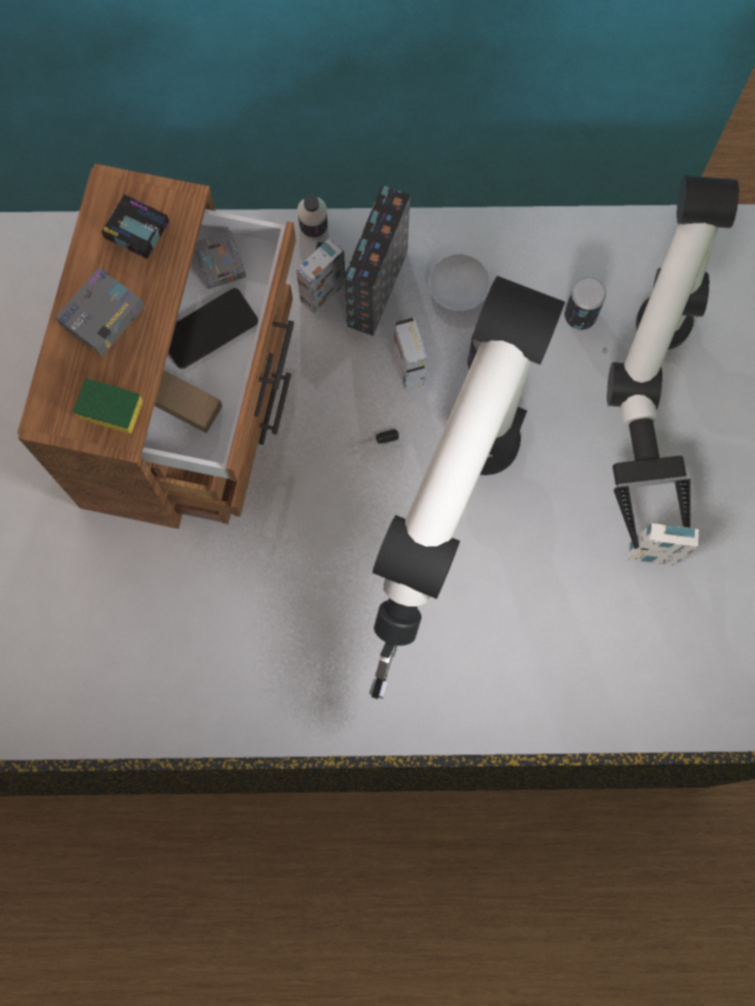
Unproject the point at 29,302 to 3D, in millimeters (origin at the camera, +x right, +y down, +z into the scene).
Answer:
(-693, -401, 2899)

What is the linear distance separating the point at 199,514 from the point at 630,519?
0.807 metres

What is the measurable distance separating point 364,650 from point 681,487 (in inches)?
26.28

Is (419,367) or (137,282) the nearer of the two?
(137,282)

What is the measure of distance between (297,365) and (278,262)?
47.8cm

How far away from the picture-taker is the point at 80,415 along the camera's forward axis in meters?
2.295

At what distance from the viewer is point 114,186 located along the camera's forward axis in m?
2.418

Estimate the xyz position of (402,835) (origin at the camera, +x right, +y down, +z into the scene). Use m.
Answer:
(0.062, 0.819, 3.578)

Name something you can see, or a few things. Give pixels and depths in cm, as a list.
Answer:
- sponge (107, 406): 229.4 cm

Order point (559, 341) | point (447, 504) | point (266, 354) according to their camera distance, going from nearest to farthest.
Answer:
1. point (447, 504)
2. point (266, 354)
3. point (559, 341)

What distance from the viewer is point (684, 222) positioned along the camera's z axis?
252.4 centimetres

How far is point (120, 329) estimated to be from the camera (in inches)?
92.19

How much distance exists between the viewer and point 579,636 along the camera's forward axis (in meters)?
2.745

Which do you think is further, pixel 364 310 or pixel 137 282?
pixel 364 310

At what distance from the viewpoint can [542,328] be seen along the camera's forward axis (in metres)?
2.164

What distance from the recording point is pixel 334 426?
2.839 meters

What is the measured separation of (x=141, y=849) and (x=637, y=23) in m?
2.222

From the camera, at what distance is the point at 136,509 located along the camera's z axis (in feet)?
8.822
